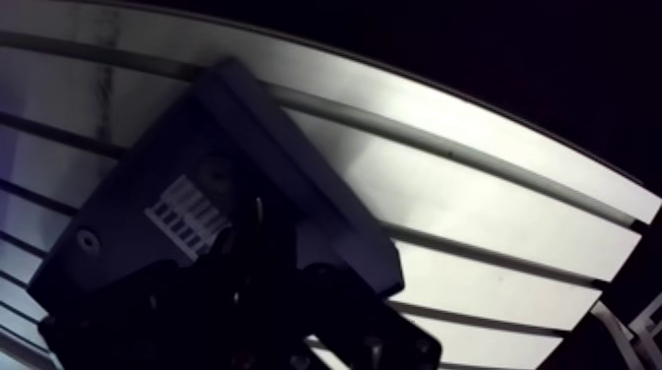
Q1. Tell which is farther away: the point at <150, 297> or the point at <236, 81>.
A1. point at <236, 81>

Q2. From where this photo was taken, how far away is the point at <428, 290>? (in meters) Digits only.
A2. 0.209

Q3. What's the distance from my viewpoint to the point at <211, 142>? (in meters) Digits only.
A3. 0.163

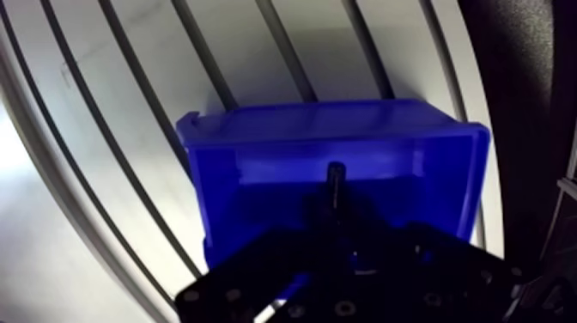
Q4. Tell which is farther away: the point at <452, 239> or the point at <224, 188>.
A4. point at <224, 188>

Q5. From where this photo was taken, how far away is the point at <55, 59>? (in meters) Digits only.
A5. 0.210

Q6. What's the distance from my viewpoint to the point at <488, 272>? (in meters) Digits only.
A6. 0.096

